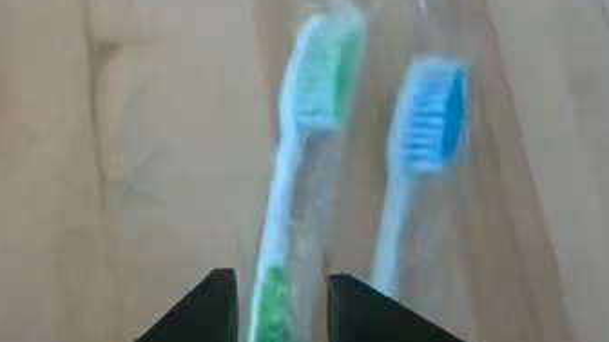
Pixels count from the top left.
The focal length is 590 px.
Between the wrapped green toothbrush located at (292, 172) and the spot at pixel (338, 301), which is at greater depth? The wrapped green toothbrush located at (292, 172)
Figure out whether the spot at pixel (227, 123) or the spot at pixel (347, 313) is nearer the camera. The spot at pixel (347, 313)
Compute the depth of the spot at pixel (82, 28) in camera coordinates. 14.2 cm
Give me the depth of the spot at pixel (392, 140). 15.4 cm
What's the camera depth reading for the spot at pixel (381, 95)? 15.8 cm
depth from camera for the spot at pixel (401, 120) 15.4 cm
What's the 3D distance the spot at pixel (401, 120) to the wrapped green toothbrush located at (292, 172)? 3.1 cm
